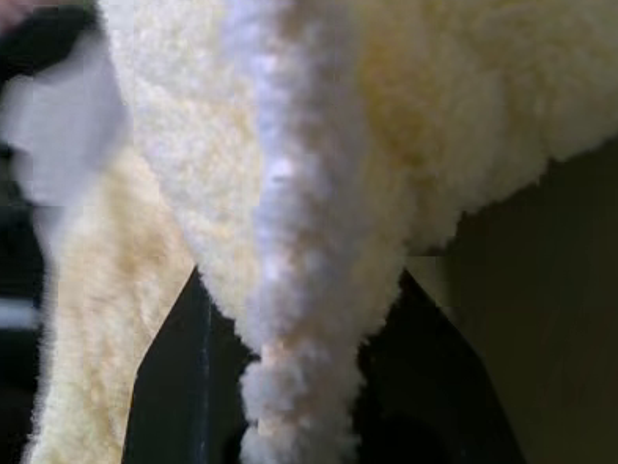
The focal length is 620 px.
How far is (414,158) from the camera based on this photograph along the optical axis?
0.224 feet

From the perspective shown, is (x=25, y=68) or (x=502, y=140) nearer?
(x=502, y=140)

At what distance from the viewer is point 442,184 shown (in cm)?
7.0

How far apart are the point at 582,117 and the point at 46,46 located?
198mm

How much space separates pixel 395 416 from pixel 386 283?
0.013m

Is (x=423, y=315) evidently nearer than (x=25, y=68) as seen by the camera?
Yes

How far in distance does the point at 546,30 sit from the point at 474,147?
0.016m

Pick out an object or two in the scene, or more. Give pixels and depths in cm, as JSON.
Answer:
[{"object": "towel", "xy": [282, 277], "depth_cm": 5.8}]

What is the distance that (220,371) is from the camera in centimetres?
6.2

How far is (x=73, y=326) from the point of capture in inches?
4.50

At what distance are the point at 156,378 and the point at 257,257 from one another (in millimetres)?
17

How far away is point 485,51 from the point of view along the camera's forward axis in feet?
0.235

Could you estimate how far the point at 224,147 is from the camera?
0.061 m

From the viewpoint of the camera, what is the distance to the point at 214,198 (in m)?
0.062

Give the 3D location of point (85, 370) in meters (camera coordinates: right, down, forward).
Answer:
(-0.040, 0.025, 0.110)

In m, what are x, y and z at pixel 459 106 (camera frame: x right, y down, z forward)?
(0.016, -0.014, 0.069)

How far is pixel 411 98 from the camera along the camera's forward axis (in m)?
0.067
